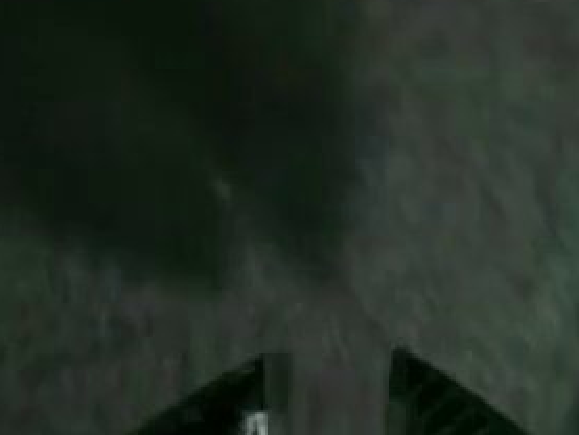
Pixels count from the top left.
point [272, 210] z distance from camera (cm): 15
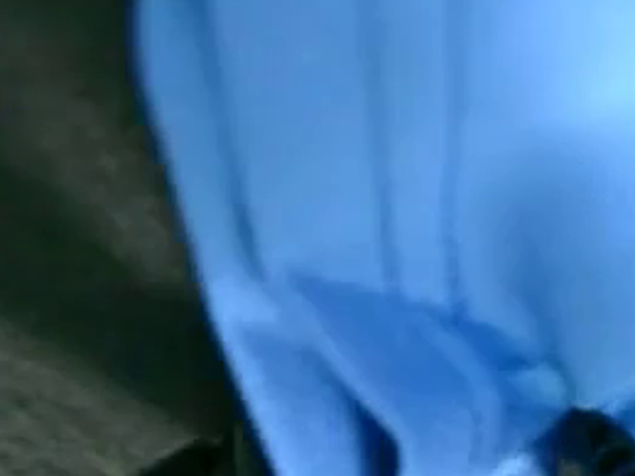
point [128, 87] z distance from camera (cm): 13
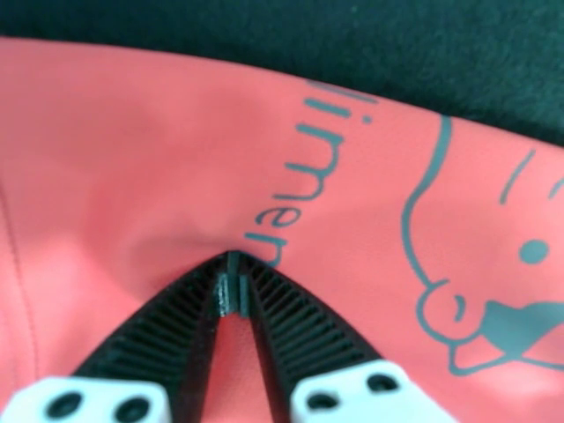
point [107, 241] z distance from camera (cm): 12
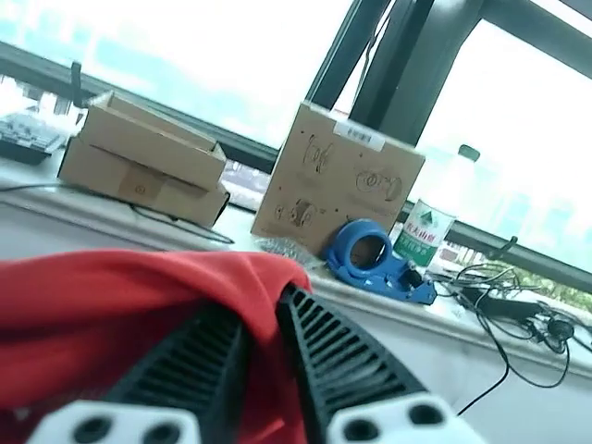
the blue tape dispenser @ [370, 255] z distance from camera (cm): 66
